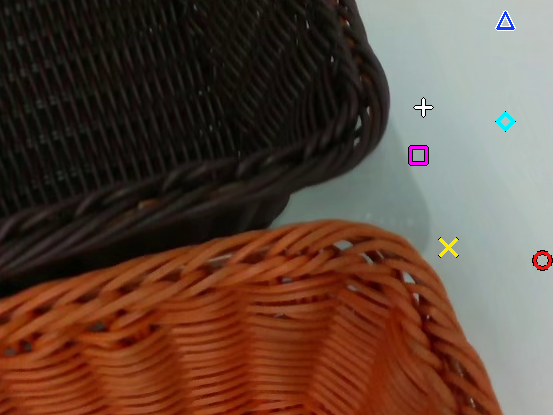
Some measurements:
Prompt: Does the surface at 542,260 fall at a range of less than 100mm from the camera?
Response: No.

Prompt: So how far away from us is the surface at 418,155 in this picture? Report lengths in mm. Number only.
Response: 294

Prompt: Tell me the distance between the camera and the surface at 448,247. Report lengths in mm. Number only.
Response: 279

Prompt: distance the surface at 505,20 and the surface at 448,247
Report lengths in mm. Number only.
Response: 127

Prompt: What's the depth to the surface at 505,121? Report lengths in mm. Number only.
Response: 299

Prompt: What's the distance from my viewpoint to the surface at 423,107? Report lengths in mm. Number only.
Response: 302

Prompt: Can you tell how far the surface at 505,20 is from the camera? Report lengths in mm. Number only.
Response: 315

